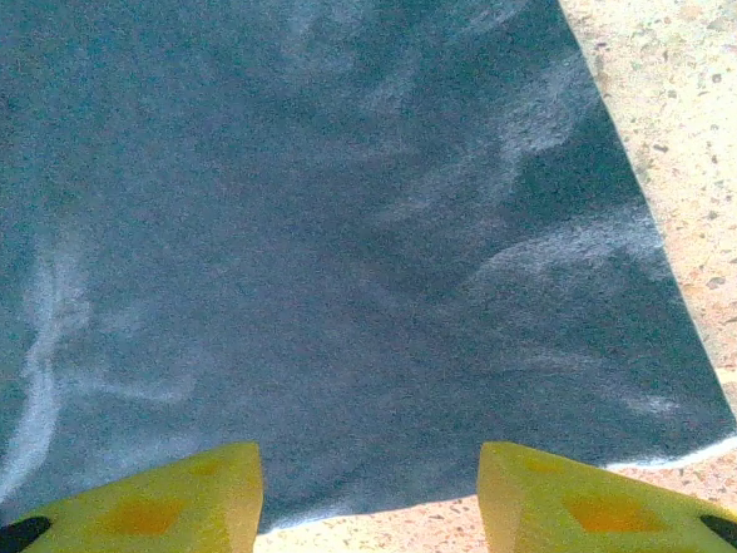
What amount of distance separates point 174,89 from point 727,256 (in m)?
0.160

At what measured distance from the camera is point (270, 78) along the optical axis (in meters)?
0.140

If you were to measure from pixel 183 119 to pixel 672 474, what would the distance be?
18.4cm

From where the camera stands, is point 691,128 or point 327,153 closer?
point 691,128

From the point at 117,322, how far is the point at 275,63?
0.116 m

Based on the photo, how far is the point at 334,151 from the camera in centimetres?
14.2

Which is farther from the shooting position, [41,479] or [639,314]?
[41,479]

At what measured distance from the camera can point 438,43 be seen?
12.5 cm

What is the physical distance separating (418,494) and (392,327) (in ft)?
0.216

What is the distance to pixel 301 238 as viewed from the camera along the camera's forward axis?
15.4 centimetres

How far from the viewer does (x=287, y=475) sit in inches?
7.43

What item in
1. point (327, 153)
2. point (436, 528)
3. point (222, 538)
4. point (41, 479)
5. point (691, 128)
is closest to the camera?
point (222, 538)

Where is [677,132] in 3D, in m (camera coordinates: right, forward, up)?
(0.074, 0.118, 0.034)

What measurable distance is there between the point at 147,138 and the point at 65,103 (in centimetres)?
3.2

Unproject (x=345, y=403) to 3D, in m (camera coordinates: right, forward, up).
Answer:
(-0.008, 0.170, -0.044)

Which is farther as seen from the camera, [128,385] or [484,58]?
[128,385]

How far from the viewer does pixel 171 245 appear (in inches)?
6.60

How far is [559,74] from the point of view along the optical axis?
0.120m

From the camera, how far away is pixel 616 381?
14.2 centimetres

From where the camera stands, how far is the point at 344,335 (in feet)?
0.529

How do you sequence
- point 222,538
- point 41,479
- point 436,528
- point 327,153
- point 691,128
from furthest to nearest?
point 41,479
point 436,528
point 327,153
point 691,128
point 222,538

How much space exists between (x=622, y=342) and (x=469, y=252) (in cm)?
5.0

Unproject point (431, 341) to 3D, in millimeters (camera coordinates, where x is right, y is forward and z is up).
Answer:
(20, 153, -20)
